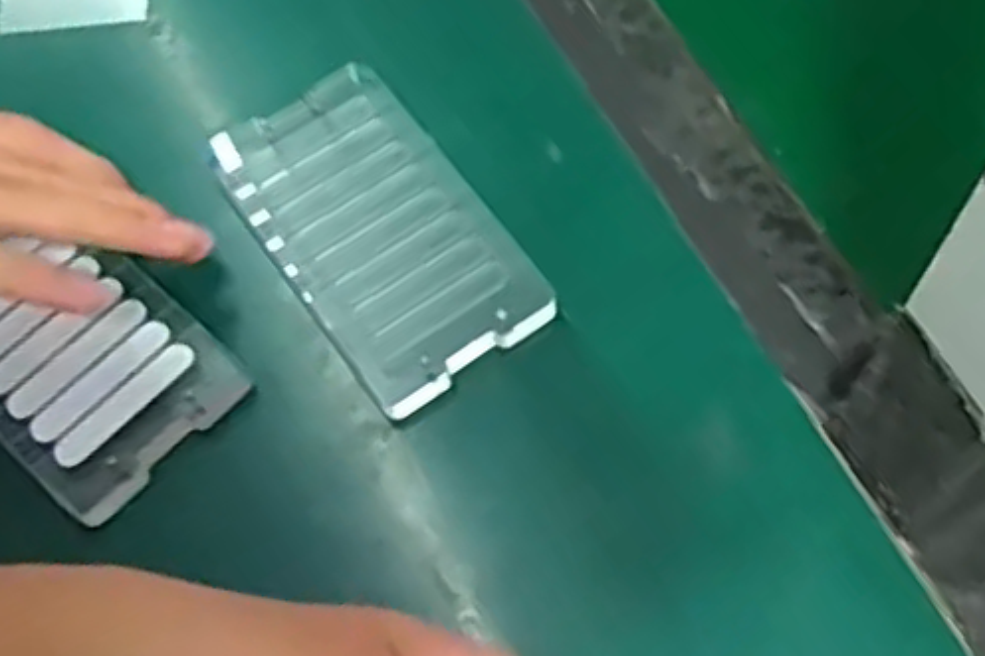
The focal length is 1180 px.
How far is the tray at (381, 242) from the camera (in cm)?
40.5
